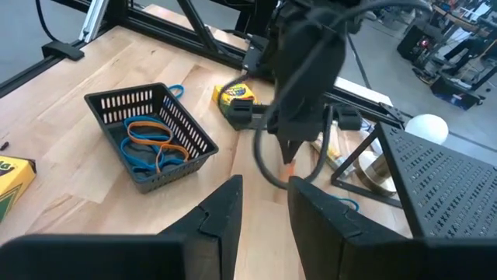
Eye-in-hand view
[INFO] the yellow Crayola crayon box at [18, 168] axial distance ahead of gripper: 14.0 centimetres.
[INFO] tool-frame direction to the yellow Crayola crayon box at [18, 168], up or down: Down.
